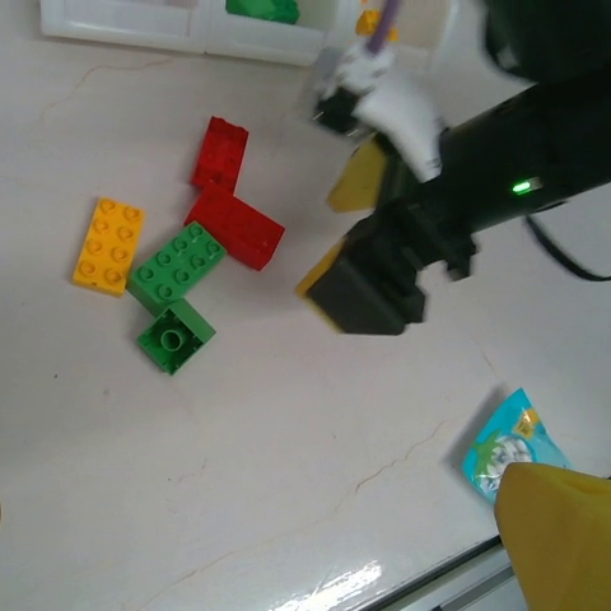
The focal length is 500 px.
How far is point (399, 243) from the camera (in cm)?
25.6
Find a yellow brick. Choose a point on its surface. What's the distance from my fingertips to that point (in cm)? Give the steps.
Where the fingertips would meet: pixel (245, 491), depth ≈ 9.4 cm
Yellow brick: pixel (110, 245), depth ≈ 31.9 cm
Ahead = object depth - fingertip depth = 31.9 - 9.4 = 22.5 cm
Right of the fingertips ≈ -8.3 cm
Down from the fingertips ≈ -7.3 cm
Distance = sqrt(ahead^2 + right^2 + down^2) = sqrt(22.5^2 + (-8.3)^2 + (-7.3)^2) = 25.1 cm
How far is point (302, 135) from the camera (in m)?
0.430
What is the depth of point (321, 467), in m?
0.329
